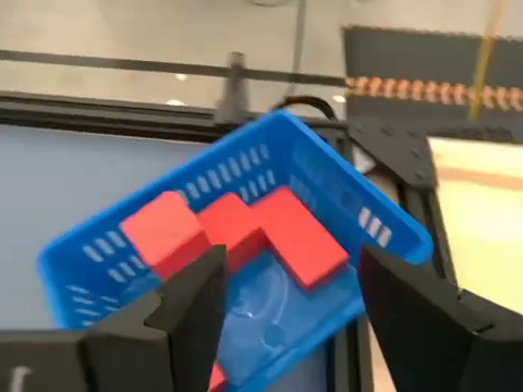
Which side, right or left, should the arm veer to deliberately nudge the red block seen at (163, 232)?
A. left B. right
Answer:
A.
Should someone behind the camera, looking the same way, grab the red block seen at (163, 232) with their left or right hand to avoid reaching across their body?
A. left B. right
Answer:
A.
